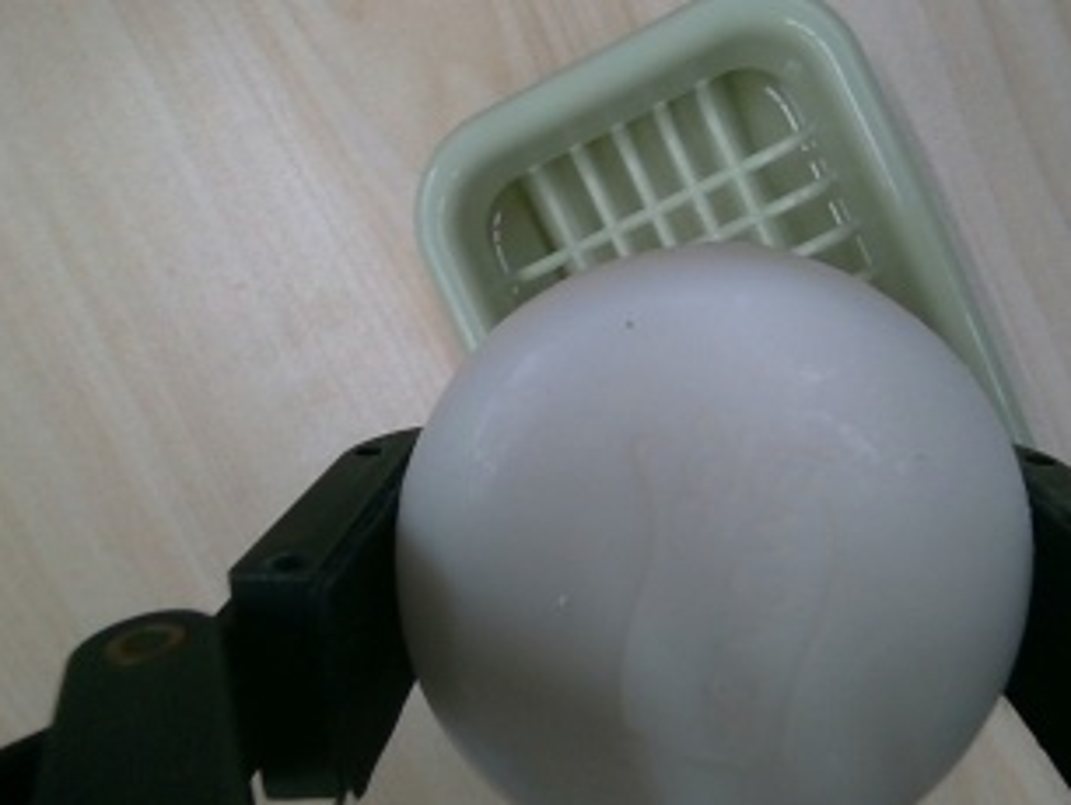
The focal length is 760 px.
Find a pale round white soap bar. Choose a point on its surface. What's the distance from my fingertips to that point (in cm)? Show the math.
Where the fingertips would meet: at (674, 463), depth ~ 11.2 cm
Pale round white soap bar: at (715, 551), depth ~ 6.8 cm
Ahead = object depth - fingertip depth = 6.8 - 11.2 = -4.4 cm
Right of the fingertips ~ 0.0 cm
Down from the fingertips ~ 0.5 cm
Distance = sqrt(ahead**2 + right**2 + down**2) = sqrt((-4.4)**2 + 0.0**2 + 0.5**2) = 4.4 cm
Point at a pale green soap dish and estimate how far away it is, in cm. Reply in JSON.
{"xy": [712, 134], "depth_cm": 14.6}
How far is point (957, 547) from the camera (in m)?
0.069
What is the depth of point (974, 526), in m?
0.070
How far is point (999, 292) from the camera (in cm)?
16.4
